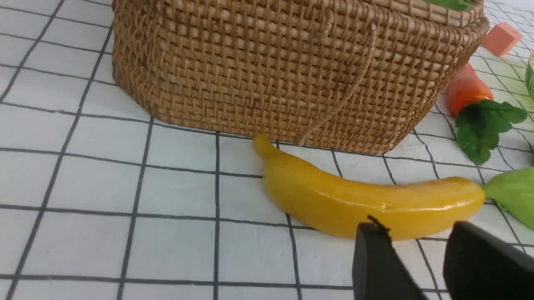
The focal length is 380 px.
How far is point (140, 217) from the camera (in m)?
0.22
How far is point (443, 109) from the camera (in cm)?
42.1
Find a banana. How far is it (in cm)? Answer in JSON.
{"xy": [366, 204], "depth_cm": 22.8}
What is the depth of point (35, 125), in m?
0.25
